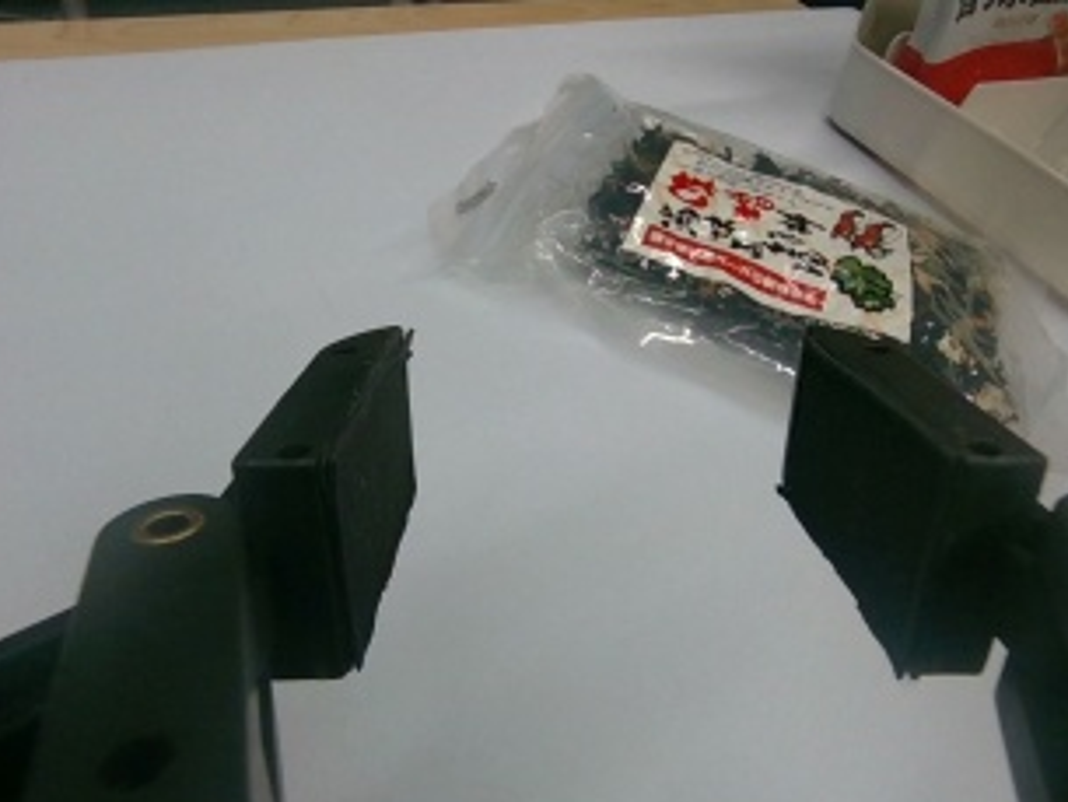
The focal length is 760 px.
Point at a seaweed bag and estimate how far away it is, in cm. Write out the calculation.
Pixel: (649, 208)
Edge pixels: (489, 157), (1061, 377)
Span in pixels = √((1061 - 489)² + (377 - 157)²) = 613 px
Actual span ≈ 27.6 cm
Depth = focal length · actual span / span in pixels = 760 · 27.6 / 613 = 34.2 cm
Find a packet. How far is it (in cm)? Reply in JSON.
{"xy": [978, 43], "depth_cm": 41.9}
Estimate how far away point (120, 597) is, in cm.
6.5
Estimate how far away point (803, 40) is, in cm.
58.1
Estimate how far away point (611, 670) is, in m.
0.211
